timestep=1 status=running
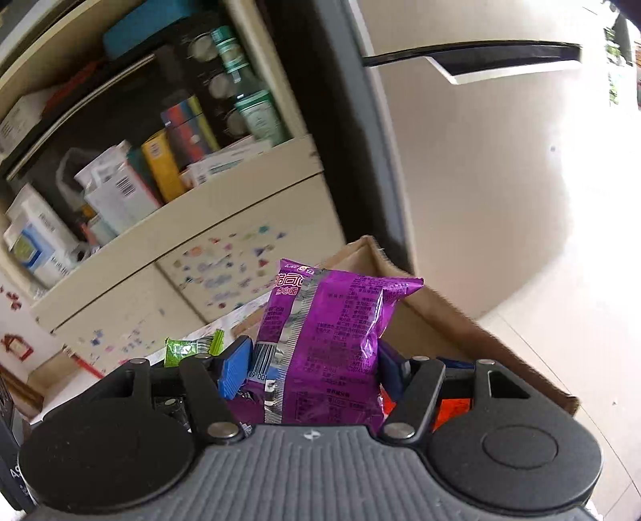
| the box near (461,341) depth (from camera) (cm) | 27 |
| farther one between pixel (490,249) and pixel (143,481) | pixel (490,249) |
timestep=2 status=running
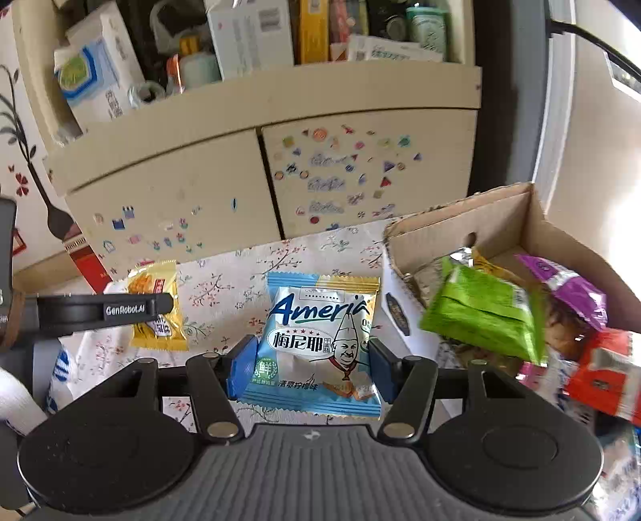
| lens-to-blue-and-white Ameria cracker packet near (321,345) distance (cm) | 12 |
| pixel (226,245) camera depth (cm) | 37 |
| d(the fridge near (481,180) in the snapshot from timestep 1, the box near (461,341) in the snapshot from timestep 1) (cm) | 24 |
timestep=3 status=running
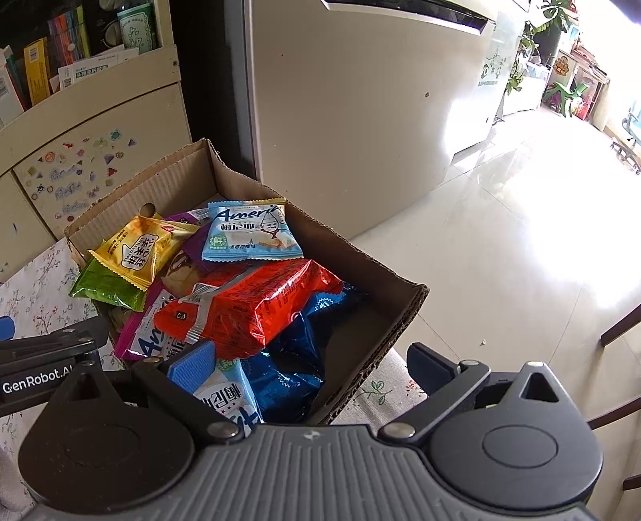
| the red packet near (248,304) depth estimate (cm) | 16 |
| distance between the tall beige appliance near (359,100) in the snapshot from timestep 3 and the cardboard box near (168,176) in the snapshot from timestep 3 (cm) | 30 |
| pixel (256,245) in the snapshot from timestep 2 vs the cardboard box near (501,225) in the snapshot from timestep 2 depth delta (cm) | 12 |
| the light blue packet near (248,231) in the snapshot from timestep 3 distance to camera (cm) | 22 |
